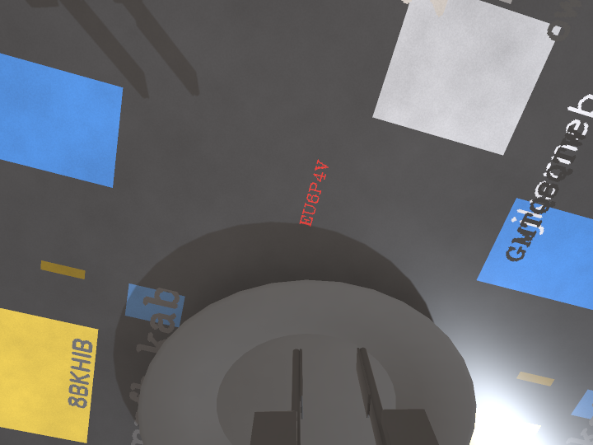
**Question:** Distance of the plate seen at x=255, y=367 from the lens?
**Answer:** 225 mm

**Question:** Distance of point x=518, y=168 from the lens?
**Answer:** 188 mm

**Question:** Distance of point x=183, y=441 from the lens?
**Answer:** 233 mm

